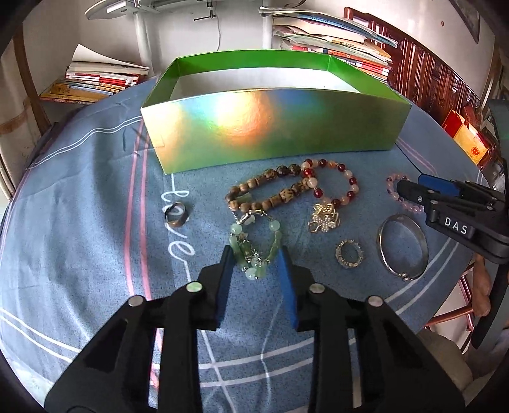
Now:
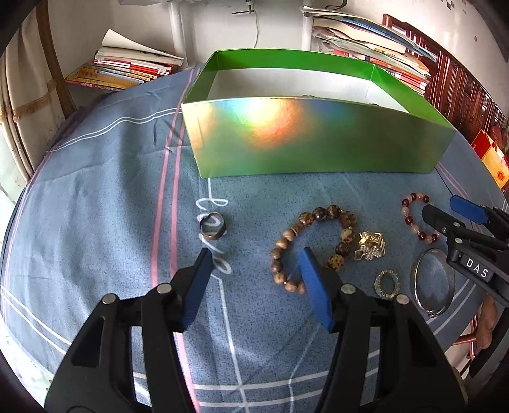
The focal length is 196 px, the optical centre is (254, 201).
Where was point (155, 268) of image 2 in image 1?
[127, 257]
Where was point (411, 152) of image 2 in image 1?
[365, 130]
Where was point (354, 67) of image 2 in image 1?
[311, 60]
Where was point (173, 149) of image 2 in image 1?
[140, 153]
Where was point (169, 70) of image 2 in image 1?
[136, 80]
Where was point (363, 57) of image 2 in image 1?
[321, 50]
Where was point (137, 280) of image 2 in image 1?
[114, 271]
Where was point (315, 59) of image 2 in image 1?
[273, 57]
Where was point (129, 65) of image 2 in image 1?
[99, 78]
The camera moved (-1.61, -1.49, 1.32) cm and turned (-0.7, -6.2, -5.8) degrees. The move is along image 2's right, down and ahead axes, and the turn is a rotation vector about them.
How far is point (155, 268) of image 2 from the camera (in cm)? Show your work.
Same point in image 1: (127, 257)
Lens distortion: too large to triangulate
Depth: about 11.9 cm
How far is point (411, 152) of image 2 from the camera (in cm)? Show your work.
Same point in image 1: (365, 130)
Lens distortion: too large to triangulate
Depth: about 14.6 cm
